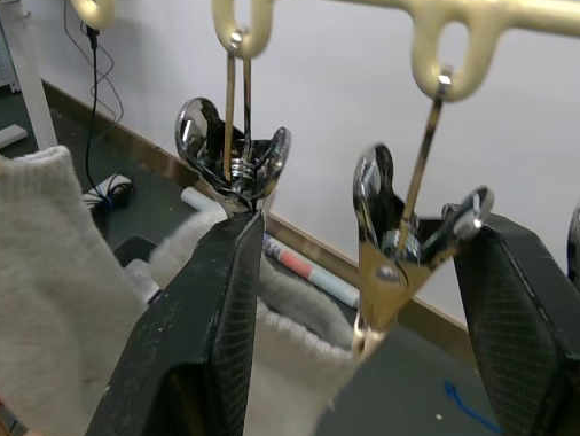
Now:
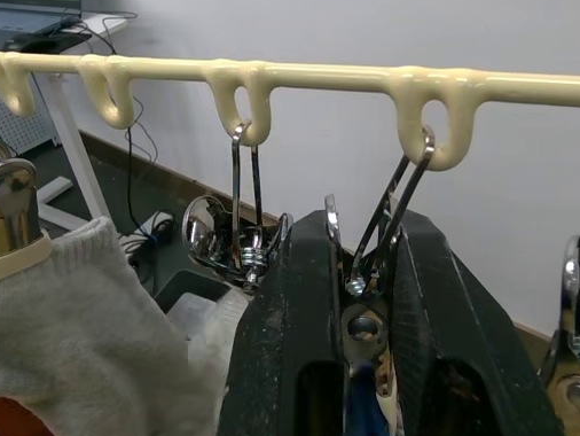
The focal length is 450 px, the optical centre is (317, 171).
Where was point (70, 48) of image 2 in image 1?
out of view
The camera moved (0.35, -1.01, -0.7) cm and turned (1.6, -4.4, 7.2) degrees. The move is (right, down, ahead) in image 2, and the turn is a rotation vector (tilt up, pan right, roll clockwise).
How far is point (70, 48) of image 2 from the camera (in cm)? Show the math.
Match in image 1: out of view, so can't triangulate
Estimated depth ≈ 93.2 cm
